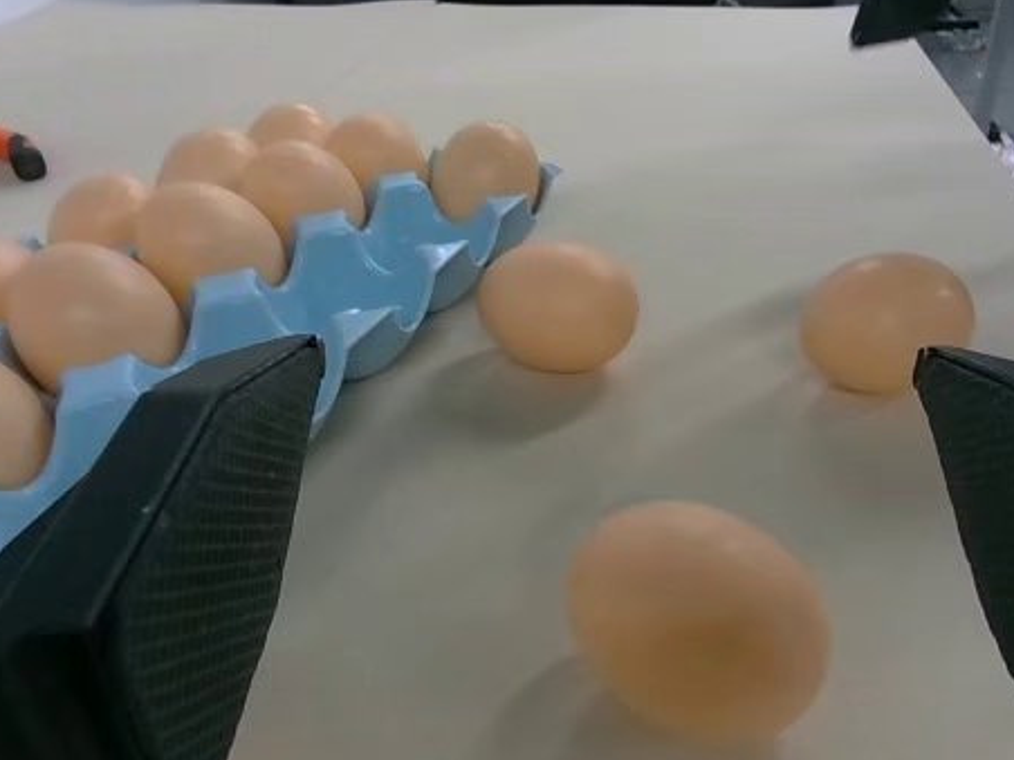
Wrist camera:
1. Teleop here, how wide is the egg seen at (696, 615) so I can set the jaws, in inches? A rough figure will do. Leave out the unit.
2
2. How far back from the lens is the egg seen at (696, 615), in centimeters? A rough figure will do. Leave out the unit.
15
